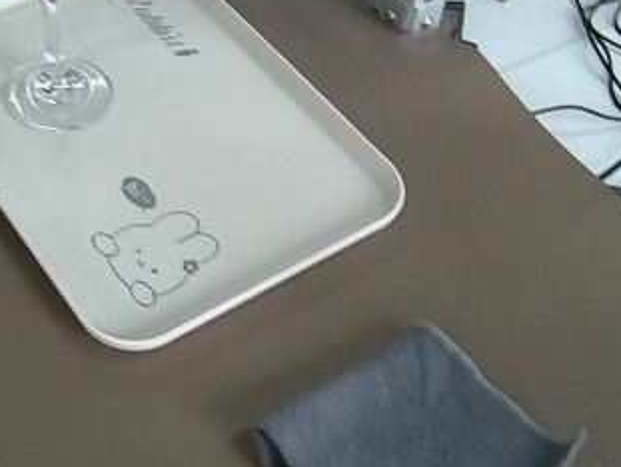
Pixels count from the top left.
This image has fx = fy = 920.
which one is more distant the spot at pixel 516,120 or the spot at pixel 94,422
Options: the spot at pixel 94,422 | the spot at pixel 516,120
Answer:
the spot at pixel 516,120
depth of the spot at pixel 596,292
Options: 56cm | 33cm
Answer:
56cm
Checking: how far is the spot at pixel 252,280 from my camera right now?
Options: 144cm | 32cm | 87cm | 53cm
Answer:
53cm
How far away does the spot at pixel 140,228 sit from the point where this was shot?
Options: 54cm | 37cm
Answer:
54cm
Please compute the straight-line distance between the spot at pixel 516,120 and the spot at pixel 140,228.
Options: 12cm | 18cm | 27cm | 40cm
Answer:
27cm
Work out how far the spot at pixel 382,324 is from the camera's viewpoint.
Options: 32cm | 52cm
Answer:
52cm
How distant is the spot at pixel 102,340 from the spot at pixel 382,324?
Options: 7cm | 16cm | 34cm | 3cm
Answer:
16cm
